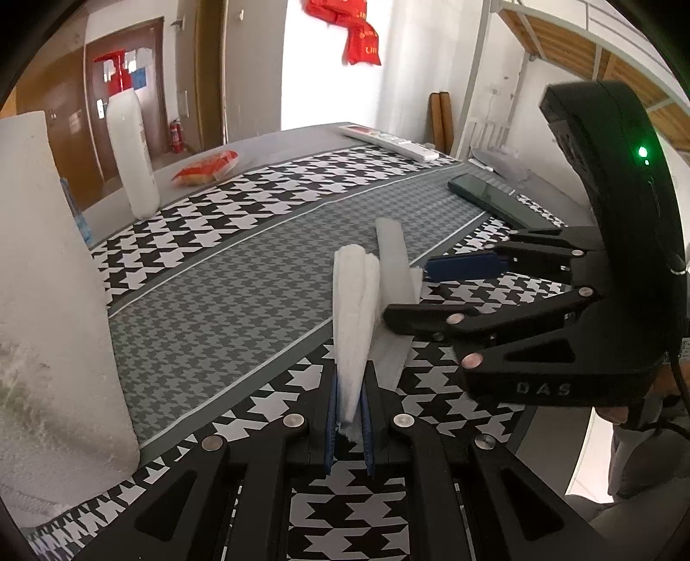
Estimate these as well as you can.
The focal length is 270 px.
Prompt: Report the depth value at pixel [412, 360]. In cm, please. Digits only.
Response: 14.3

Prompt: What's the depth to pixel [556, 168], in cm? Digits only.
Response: 134.2

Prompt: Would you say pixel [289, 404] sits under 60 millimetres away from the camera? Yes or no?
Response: No.

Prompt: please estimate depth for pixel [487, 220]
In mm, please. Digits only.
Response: 264

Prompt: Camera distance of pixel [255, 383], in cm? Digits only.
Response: 12.6

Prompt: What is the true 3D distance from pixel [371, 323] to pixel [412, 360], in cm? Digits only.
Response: 3.4

